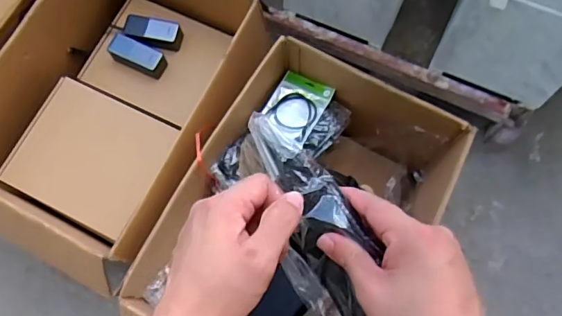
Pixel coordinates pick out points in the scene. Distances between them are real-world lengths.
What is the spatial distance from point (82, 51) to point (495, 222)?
126.1cm

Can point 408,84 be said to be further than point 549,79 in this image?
Yes

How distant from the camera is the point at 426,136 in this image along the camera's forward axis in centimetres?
99.6

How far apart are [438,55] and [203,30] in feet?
2.085

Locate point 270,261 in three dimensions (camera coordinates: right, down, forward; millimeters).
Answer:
(-6, 63, 284)

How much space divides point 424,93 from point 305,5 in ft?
1.401

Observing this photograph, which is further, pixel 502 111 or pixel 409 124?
pixel 502 111

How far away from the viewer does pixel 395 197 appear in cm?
104.4

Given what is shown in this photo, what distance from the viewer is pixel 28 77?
1002mm

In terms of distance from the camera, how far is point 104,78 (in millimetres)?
1073

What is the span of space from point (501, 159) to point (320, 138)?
0.747 meters

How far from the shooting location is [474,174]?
1.454m

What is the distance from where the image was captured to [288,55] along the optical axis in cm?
99.3

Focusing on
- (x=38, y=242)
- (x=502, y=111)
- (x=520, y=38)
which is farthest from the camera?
(x=502, y=111)

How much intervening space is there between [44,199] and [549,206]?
1.416 meters

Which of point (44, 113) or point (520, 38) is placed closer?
point (44, 113)

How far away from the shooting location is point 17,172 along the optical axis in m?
0.976

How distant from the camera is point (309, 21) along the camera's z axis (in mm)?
1325

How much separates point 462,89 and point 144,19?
866 millimetres

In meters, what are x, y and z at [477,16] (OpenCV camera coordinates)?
(0.464, -0.333, 1.111)

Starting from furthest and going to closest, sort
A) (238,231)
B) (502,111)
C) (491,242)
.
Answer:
(491,242)
(502,111)
(238,231)

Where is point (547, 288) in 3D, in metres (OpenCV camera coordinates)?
(0.792, 0.389, 1.401)

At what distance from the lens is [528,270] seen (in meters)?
1.428
